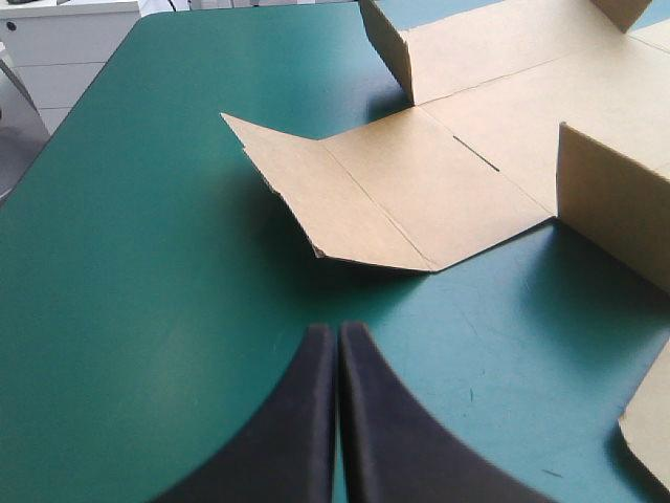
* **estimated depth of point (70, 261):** 375 mm
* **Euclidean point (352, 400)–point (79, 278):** 330 mm
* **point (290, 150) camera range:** 403 mm
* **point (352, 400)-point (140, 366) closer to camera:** point (352, 400)
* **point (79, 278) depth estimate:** 363 mm
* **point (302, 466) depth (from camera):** 65 mm
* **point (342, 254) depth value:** 295 mm
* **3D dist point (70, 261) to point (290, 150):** 179 mm
